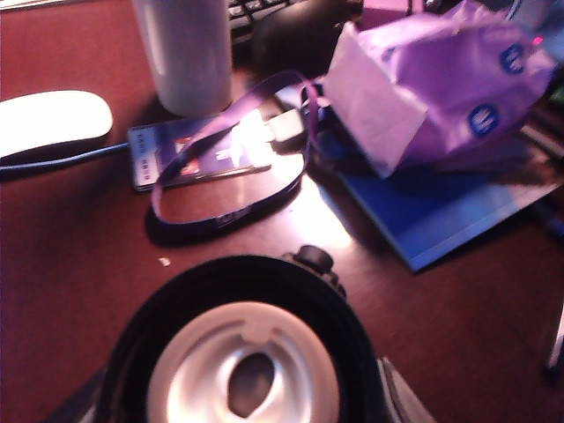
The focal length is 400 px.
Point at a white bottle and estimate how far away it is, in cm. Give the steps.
Position in the image: (185, 33)
Edge pixels: (148, 60), (230, 53)
Size in pixels = sqrt((230 - 148)^2 + (60 - 53)^2) = 82 px
True size: about 6.2 cm
Depth = focal length * true size / size in pixels = 400 * 6.2 / 82 = 30.2 cm
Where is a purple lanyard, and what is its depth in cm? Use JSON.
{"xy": [206, 226], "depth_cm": 27.6}
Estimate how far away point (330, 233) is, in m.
0.28
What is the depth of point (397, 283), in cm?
26.5
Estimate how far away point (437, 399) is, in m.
0.23
